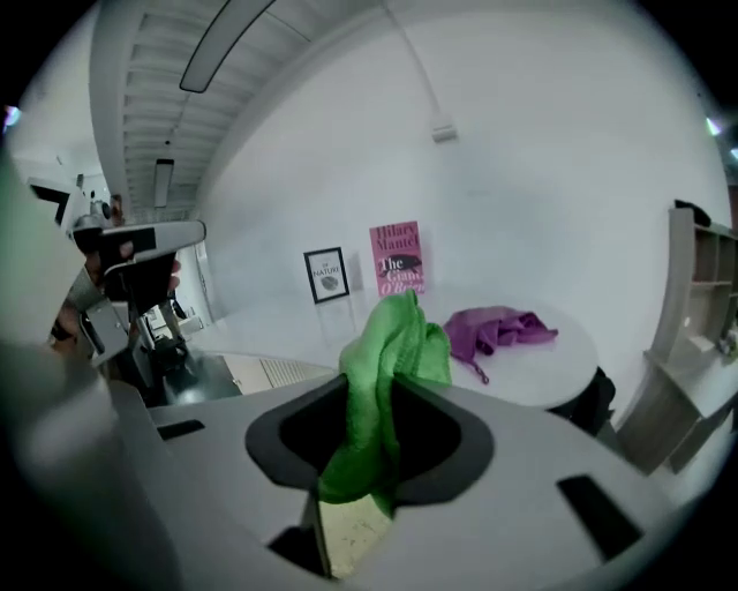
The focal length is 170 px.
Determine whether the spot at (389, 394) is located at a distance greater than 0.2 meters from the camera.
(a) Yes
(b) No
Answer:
b
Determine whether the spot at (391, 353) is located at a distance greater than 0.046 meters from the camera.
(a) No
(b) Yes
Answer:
b
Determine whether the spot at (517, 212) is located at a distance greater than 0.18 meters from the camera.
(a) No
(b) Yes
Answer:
b
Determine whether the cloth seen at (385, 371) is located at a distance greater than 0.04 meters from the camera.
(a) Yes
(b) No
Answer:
a
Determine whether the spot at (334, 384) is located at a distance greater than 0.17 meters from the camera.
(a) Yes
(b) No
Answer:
b
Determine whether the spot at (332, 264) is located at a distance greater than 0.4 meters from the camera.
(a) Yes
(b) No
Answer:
a
